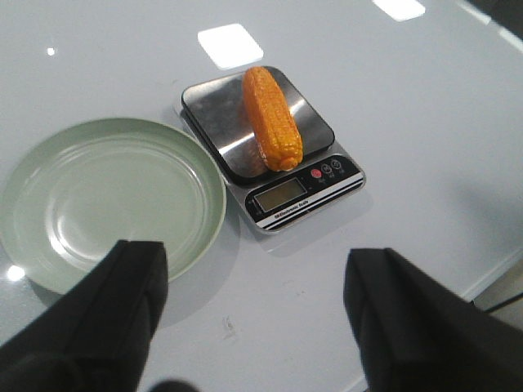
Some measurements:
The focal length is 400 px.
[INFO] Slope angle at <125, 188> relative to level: 1°
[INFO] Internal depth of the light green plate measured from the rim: 0.02 m
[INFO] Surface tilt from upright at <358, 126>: 90°
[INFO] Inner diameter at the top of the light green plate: 0.18 m
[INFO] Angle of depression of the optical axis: 55°
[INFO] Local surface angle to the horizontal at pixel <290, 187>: 4°
